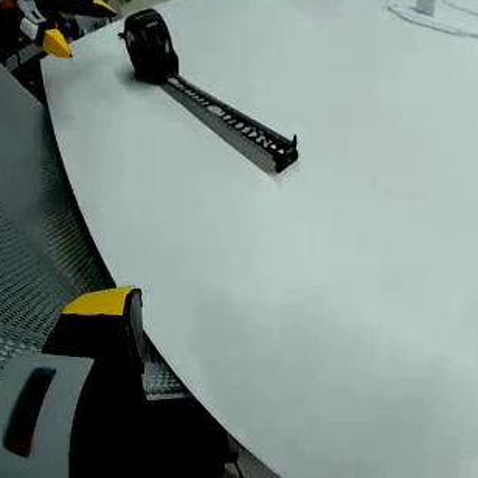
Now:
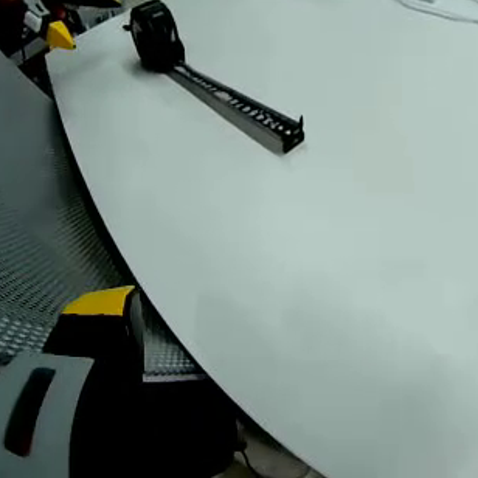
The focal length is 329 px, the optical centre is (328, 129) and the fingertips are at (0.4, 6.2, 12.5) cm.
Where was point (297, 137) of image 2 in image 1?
[290, 157]
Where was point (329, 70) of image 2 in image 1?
[325, 85]
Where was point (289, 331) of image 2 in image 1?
[282, 342]
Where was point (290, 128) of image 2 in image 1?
[284, 147]
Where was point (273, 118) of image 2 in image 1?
[266, 136]
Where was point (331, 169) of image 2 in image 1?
[325, 185]
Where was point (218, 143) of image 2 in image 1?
[209, 159]
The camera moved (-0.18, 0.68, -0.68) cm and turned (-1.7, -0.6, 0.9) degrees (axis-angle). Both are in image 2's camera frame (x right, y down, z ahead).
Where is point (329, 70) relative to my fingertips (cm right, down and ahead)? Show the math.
Match in image 1: (325, 85)
Lens distortion: small
With the camera's turn undone = (325, 85) rotated by (1.7, 0.6, -0.9) degrees = (328, 75)
Parallax in y = 75 - 70 = 5 px, too small to triangulate
Depth by eye: about 36.2 cm
Right of the camera = (x - centre x) * depth / focal length = (329 - 328) * 36.2 / 329 = 0.1 cm
Down from the camera = (y - centre y) * depth / focal length = (70 - 129) * 36.2 / 329 = -6.5 cm
From the fingertips = (right, down, depth) - fingertips = (0.1, -6.5, 36.2) - (0.4, 6.2, 12.5) = (-0.3, -12.7, 23.7) cm
Between the fingers? no
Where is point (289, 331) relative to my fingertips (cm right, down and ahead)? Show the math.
Match in image 1: (282, 342)
Lens distortion: too large to triangulate
Depth by eye: about 15.4 cm
Right of the camera: about -2.1 cm
Down from the camera: about 10.9 cm
From the fingertips = (right, down, depth) - fingertips = (-2.1, 10.9, 15.4) - (0.4, 6.2, 12.5) = (-2.5, 4.7, 2.9) cm
Between the fingers? no
